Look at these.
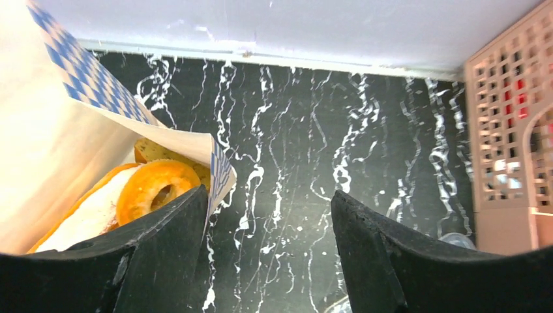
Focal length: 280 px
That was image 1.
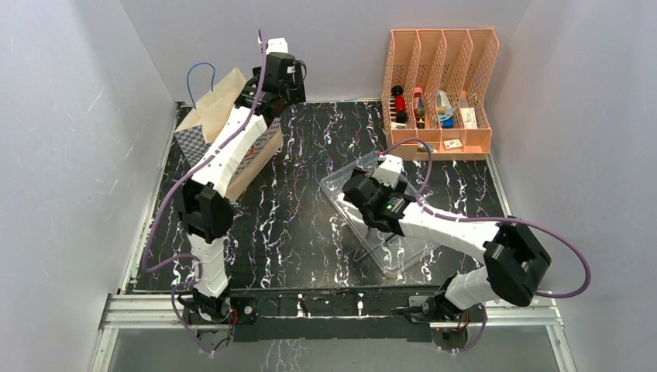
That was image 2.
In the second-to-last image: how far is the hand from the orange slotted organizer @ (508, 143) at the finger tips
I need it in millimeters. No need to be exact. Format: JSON {"answer_mm": 407}
